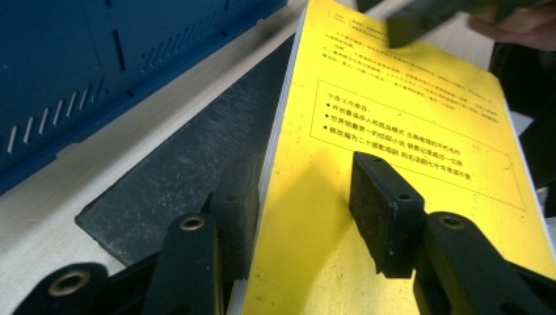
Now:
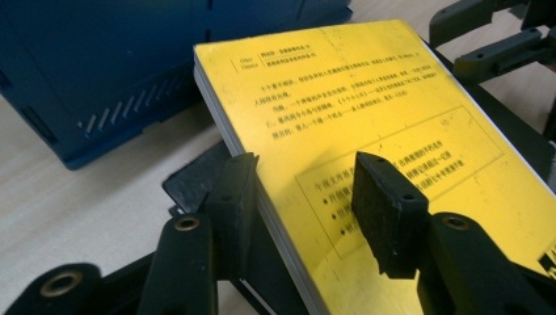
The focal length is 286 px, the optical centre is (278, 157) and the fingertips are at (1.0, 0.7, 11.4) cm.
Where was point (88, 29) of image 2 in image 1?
out of view
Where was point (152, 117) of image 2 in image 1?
[67, 138]
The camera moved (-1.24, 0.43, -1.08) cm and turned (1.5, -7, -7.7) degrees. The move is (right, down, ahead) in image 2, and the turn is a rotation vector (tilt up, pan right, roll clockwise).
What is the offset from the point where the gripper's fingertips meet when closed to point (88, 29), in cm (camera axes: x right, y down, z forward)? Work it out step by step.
In image 1: out of view, so can't triangulate
Estimated depth ≈ 9.7 cm
Right of the camera = (x - centre x) · depth / focal length = (88 - 278) · 9.7 / 286 = -6.4 cm
Down from the camera = (y - centre y) · depth / focal length = (29 - 157) · 9.7 / 286 = -4.3 cm
Offset = (right, down, depth) - fingertips = (-6.4, -4.3, 9.7) - (1.0, 0.7, 11.4) = (-7.4, -5.0, -1.7) cm
Would closing now pinch that exact spot? no
